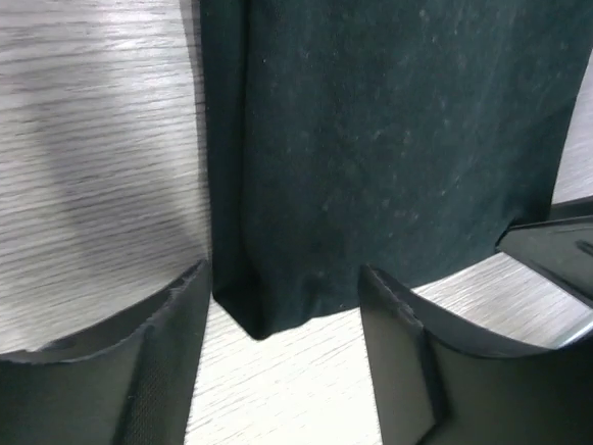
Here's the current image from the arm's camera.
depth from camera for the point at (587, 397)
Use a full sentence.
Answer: The camera sees the point at (587, 397) at a depth of 4.1 centimeters.
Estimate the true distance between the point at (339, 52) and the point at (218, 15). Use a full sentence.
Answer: The distance separating the point at (339, 52) and the point at (218, 15) is roughly 4.0 centimeters.
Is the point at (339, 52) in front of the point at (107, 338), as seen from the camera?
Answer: Nope.
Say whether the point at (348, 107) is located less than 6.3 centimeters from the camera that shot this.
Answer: Nope.
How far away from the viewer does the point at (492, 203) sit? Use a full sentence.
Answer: The point at (492, 203) sits 21.7 centimeters from the camera.
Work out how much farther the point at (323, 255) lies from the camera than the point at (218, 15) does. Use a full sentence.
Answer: Subtracting the depth of the point at (218, 15) from that of the point at (323, 255) gives 4.2 centimeters.
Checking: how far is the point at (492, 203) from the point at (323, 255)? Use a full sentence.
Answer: The real-world distance between the point at (492, 203) and the point at (323, 255) is approximately 11.3 centimeters.
